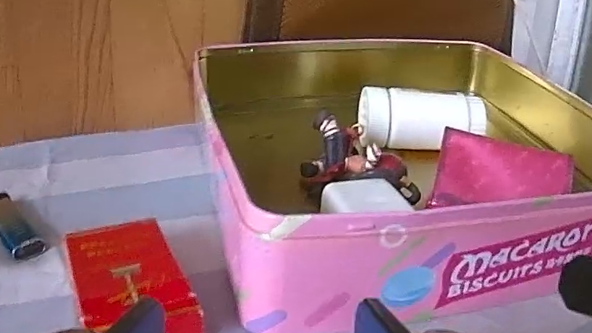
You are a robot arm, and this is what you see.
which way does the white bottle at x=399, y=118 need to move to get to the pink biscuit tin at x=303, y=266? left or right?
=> Left.
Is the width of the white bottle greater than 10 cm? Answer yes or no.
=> No.
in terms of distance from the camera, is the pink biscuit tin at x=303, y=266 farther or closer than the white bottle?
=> Closer.
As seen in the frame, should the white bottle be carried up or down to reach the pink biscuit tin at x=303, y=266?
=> Down.
